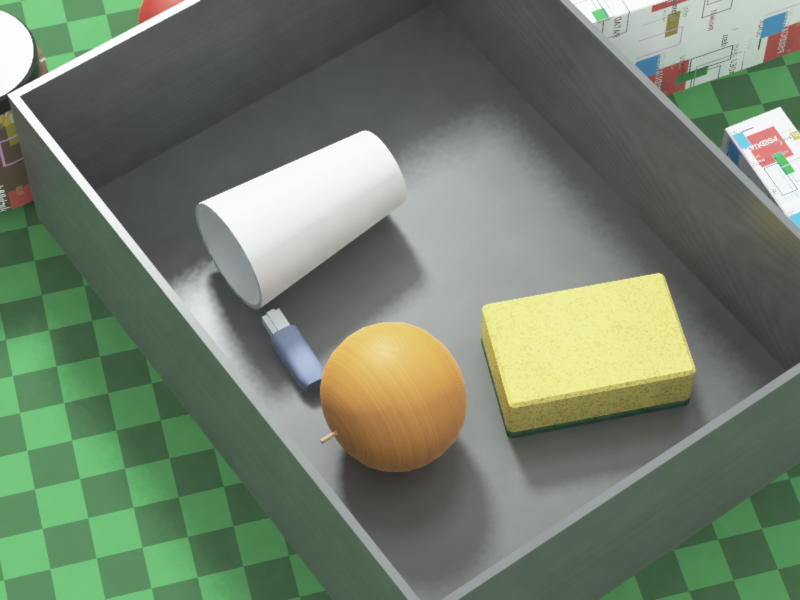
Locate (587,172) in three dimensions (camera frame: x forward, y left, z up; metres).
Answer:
(1.346, -0.116, 0.079)

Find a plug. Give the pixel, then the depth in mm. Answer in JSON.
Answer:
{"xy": [293, 351], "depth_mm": 1260}

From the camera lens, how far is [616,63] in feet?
4.099

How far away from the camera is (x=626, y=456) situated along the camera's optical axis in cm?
123.6

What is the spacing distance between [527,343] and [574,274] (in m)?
0.087

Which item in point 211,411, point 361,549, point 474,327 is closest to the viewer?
point 361,549

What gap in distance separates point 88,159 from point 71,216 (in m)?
0.071

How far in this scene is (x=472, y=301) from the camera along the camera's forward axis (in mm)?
1294

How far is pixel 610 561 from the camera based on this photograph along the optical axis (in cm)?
115.7

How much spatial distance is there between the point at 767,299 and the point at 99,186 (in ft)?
1.349

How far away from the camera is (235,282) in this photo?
1.298 m

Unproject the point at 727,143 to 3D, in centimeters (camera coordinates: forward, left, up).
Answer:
(125.9, -18.9, 9.0)

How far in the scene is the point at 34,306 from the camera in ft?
4.255

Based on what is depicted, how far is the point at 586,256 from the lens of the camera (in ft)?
4.302

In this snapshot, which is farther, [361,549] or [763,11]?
[763,11]

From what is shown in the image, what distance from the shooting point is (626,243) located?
4.318 ft

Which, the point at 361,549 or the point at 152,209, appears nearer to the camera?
the point at 361,549

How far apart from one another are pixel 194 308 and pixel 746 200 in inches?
13.00

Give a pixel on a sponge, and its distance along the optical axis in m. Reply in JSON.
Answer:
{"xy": [586, 355], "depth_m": 1.229}
